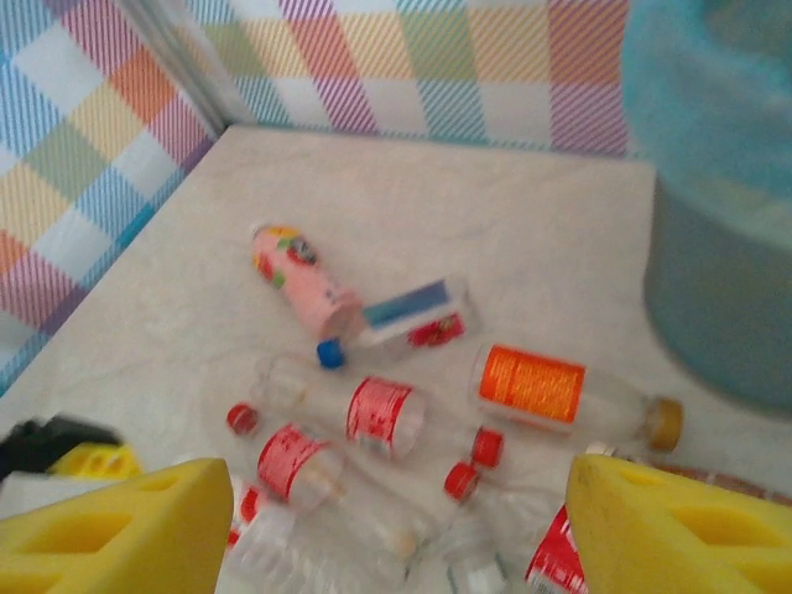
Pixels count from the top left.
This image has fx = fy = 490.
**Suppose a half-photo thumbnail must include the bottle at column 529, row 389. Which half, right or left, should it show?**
right

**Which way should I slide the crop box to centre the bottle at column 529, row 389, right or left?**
right

